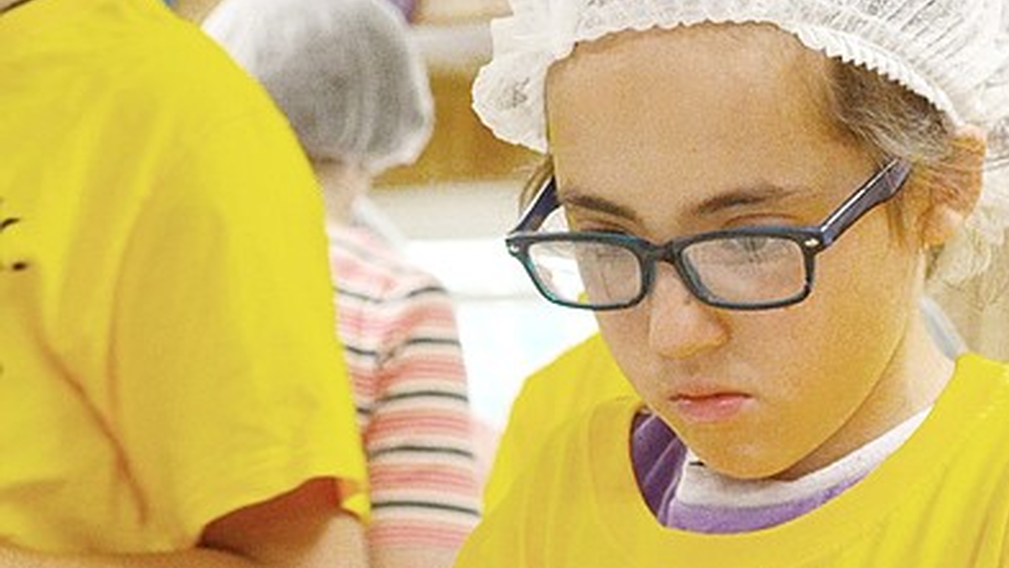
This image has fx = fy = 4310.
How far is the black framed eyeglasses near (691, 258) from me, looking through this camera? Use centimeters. 194.2 centimeters from the camera.
